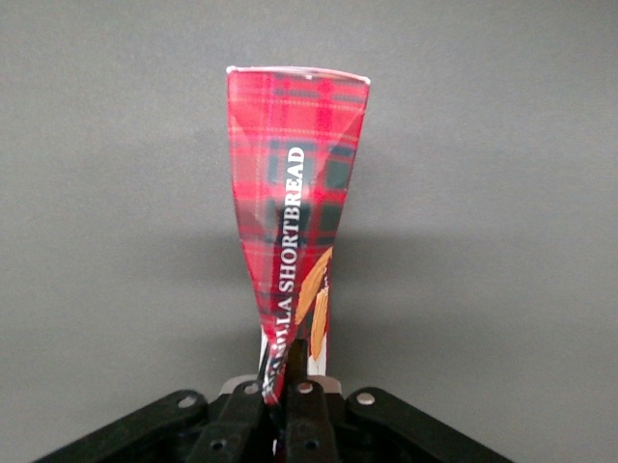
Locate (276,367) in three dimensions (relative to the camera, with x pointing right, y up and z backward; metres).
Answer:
(-0.011, -0.040, -0.114)

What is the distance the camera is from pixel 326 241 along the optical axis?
0.353 feet

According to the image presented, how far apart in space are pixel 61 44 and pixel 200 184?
111 mm

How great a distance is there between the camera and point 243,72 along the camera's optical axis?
10.0 cm

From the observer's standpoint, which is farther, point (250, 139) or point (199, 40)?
point (199, 40)

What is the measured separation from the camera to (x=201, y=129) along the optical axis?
0.731 feet

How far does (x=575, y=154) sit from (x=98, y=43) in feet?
0.959

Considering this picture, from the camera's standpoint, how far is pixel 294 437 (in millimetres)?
87

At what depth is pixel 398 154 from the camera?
0.227m

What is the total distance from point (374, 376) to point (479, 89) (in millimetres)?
193

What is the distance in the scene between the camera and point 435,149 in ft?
0.746

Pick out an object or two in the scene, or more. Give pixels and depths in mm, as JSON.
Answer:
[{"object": "box", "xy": [294, 212], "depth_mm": 103}]

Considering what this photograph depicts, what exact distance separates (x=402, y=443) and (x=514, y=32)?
0.233 meters

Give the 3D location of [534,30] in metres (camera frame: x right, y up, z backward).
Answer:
(0.130, 0.121, -0.218)

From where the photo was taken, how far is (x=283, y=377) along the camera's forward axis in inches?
4.79

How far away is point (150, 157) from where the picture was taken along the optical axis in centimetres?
22.5

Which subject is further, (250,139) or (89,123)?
(89,123)
